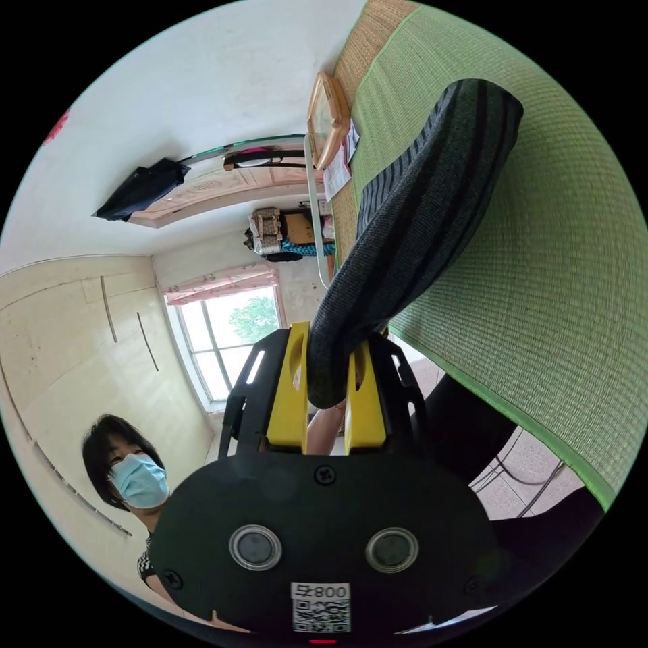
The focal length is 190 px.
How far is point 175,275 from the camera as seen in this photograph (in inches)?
145.62

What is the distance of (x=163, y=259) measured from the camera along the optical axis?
3479 mm

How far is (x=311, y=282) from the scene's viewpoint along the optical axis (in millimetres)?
4497

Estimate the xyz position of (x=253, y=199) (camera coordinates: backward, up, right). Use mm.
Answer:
(-2442, 2039, -1170)

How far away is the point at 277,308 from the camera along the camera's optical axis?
4.568 metres

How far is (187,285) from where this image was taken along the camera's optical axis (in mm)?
3842

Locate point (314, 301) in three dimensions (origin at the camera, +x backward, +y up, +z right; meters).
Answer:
(-4.611, 0.700, -0.345)

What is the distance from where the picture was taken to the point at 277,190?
8.063ft

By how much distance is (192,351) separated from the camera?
4592 mm

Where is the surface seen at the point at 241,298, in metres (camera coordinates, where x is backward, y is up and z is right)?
(-4.391, 0.790, -2.126)

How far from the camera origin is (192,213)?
2315 mm

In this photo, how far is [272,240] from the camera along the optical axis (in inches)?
120.69
